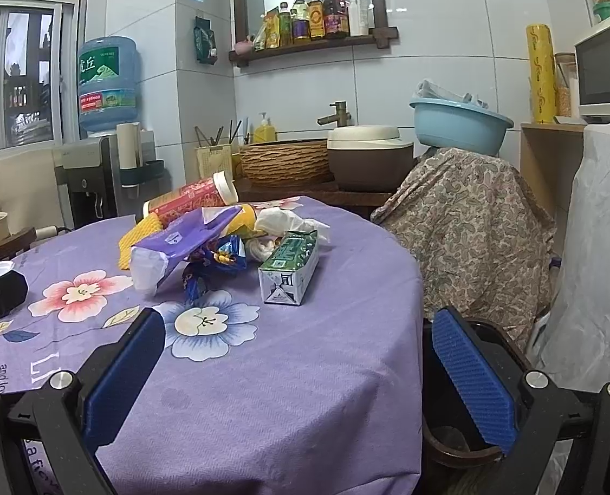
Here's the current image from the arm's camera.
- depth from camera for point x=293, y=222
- 46.8cm
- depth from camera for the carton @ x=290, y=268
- 35.5cm
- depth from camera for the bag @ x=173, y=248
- 37.0cm
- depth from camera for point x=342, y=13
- 106.3cm
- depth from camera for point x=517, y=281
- 83.3cm
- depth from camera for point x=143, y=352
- 9.6cm
